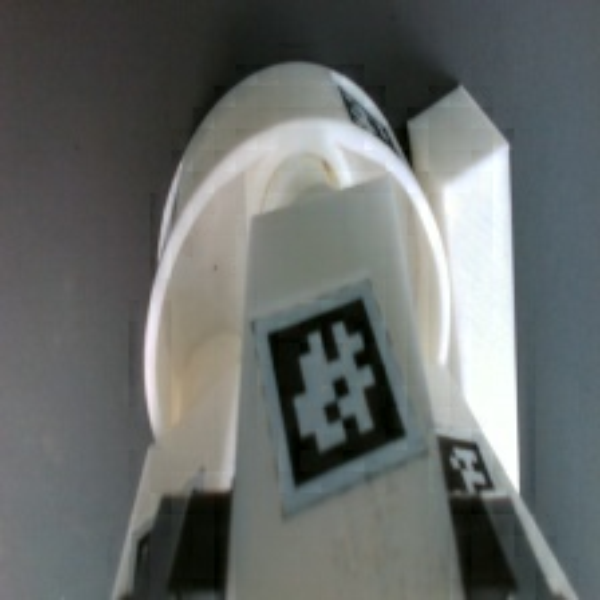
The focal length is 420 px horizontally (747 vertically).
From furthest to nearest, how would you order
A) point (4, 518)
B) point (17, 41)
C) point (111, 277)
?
point (4, 518)
point (111, 277)
point (17, 41)

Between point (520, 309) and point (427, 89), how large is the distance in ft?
0.263

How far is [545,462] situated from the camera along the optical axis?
227 mm

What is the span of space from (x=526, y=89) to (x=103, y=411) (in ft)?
0.584

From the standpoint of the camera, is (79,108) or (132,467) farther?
(132,467)

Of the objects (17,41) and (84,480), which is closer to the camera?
(17,41)

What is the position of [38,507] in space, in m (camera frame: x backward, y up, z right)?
(-0.181, -0.051, -0.114)

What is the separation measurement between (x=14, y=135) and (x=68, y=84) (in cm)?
2.0

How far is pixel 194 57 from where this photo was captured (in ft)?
0.443

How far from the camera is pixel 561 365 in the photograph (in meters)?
0.206

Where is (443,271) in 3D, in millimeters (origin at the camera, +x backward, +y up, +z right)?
(-130, 4, 43)

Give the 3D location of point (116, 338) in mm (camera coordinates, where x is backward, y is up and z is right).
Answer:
(-162, -9, -72)

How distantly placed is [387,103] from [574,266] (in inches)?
4.04

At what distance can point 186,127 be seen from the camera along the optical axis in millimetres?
141

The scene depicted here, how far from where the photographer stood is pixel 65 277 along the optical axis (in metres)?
0.151

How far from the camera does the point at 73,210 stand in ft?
0.472

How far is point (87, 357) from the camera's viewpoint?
0.533 feet

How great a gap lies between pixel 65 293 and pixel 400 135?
0.411 feet

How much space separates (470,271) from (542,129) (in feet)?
0.181

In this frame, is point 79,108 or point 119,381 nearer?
point 79,108

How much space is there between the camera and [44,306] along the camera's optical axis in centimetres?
15.3

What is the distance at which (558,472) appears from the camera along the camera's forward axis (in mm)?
232

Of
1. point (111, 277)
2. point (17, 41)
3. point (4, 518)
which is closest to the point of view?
point (17, 41)
